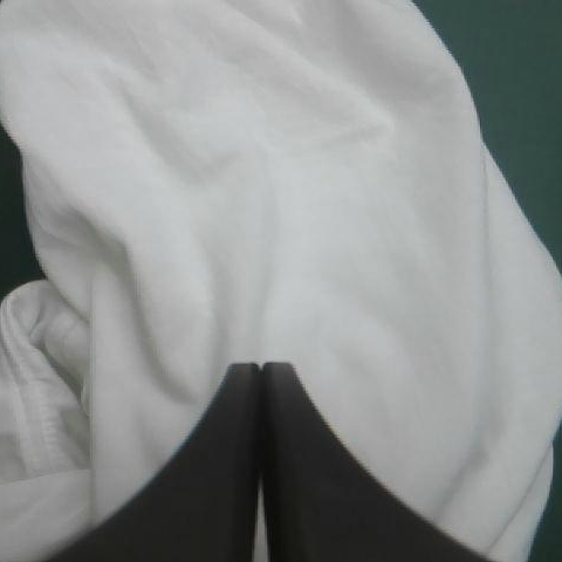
The T-shirt seen at [275, 199] is located 92 mm from the end effector's fingertips.
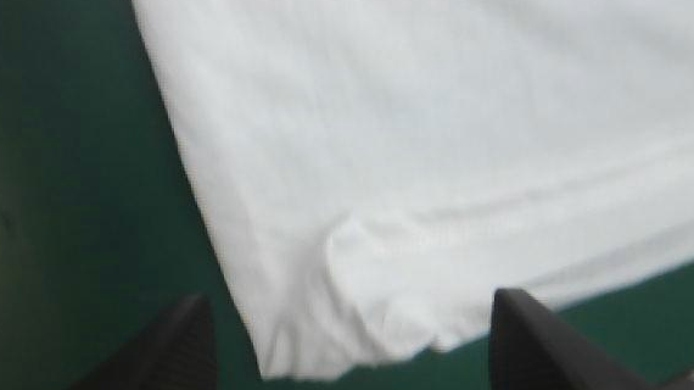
The T-shirt seen at [451, 96] is located 135 mm from the end effector's fingertips.
